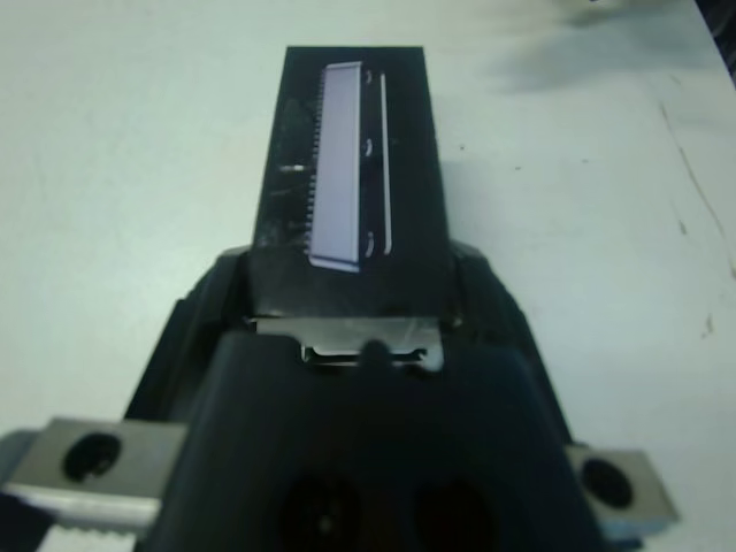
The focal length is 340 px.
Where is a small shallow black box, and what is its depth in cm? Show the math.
Position in the image: (351, 242)
Opposite edges: (263, 181), (441, 181)
Size in the image = 441 − 263 = 178 px
Real size ≈ 5.3 cm
Depth = focal length × real size / size in the image = 340 × 5.3 / 178 = 10.1 cm
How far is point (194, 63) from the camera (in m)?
0.219
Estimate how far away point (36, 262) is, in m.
0.183
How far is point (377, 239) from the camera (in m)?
0.093
